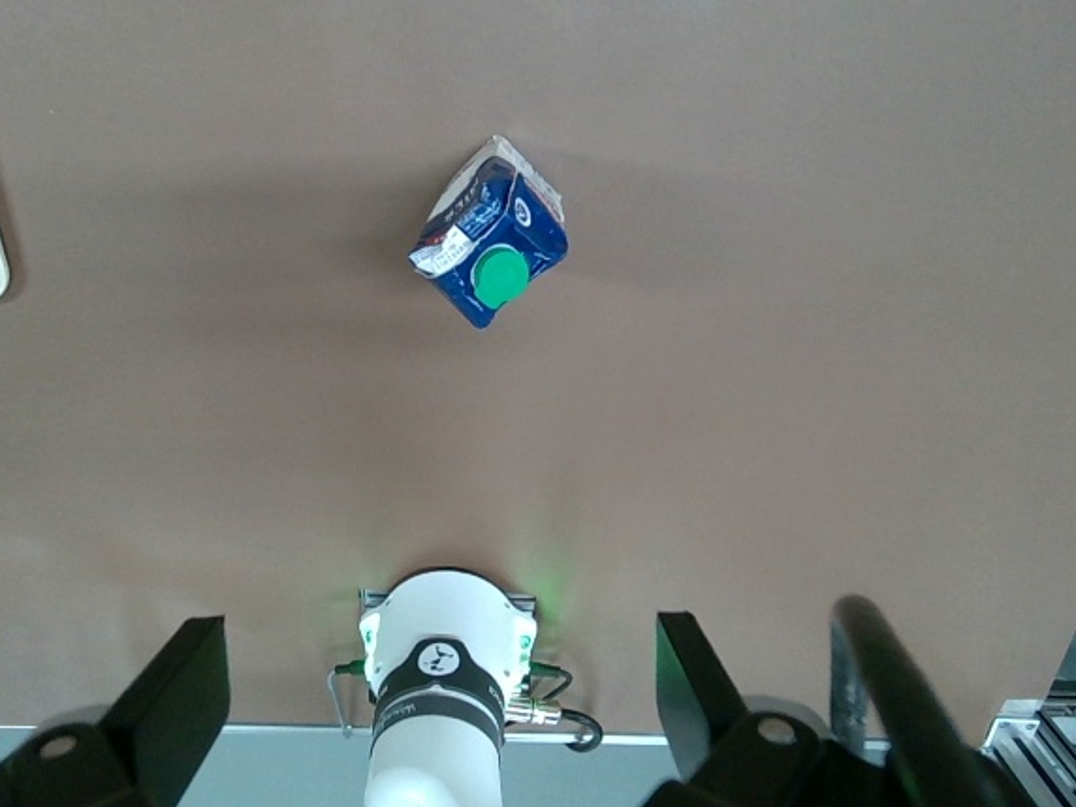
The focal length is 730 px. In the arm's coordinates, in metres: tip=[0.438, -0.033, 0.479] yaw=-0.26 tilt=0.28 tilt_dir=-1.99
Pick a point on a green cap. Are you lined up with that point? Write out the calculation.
Green cap: pixel (499, 273)
Where the gripper would land: (487, 279)
Offset right in the image ~ 0.007 m
Offset up in the image ~ 0.003 m
Image right, in the arm's axes = (cos(yaw), sin(yaw)) = (cos(-0.26), sin(-0.26)) = (0.966, -0.257)
Image up, in the arm's axes = (-sin(yaw), cos(yaw)) = (0.257, 0.966)
Move = offset right * image right + offset up * image up = 0.007 * (0.966, -0.257) + 0.003 * (0.257, 0.966) = (0.008, 0.001) m
Goal = tip + move = (0.438, -0.033) + (0.008, 0.001) = (0.446, -0.032) m
Length of the move = sqrt(0.008**2 + 0.001**2) = 0.008 m
Lined up (within 0.02 m)? 0.008 < 0.02, so yes
